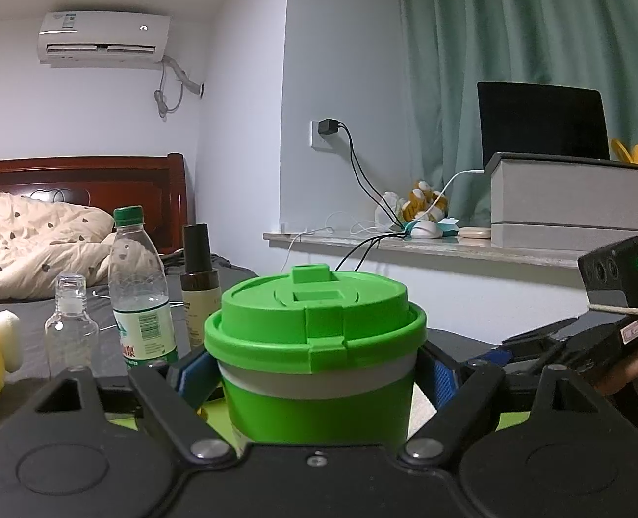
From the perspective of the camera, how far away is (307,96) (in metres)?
1.12

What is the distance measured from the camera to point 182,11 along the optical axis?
174.2cm

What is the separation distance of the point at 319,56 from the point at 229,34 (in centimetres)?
75.4

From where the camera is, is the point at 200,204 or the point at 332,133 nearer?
the point at 332,133

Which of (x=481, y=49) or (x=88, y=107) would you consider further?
(x=88, y=107)

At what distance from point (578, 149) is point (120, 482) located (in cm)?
82.2

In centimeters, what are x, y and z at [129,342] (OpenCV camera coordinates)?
(-18.6, 8.2, 31.8)

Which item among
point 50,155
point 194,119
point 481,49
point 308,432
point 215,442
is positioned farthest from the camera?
point 194,119

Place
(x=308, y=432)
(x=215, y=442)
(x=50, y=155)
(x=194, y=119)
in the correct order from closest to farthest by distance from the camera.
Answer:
(x=215, y=442)
(x=308, y=432)
(x=50, y=155)
(x=194, y=119)

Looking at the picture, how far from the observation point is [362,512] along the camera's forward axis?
44mm

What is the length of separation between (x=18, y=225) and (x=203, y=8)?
165.3 centimetres

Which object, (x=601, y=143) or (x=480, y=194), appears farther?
(x=480, y=194)

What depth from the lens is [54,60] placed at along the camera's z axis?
1.47m

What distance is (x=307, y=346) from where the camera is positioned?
0.10m

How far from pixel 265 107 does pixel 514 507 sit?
1299mm

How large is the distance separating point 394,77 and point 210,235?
1.15 metres

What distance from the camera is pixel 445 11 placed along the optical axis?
1.14 metres

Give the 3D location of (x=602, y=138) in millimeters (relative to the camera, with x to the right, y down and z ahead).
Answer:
(592, -249, 559)

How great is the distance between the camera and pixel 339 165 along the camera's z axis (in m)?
1.19

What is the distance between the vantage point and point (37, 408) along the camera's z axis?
0.07 metres

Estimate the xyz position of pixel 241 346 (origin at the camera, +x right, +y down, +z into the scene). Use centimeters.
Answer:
(-2.2, 2.5, 10.2)

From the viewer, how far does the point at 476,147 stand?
114.0cm

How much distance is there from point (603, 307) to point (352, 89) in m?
1.18
